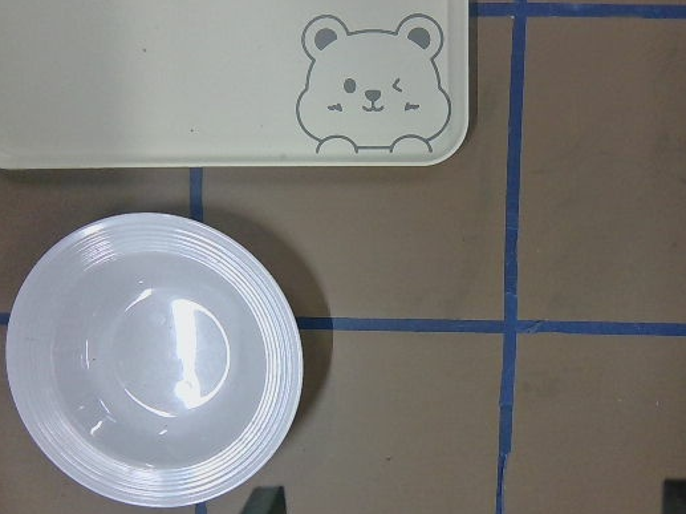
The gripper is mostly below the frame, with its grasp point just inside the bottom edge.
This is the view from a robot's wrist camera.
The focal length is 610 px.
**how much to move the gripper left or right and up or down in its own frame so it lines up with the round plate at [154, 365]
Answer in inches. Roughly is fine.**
left 9 in and down 2 in

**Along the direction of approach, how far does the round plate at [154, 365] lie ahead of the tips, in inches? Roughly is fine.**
13 in

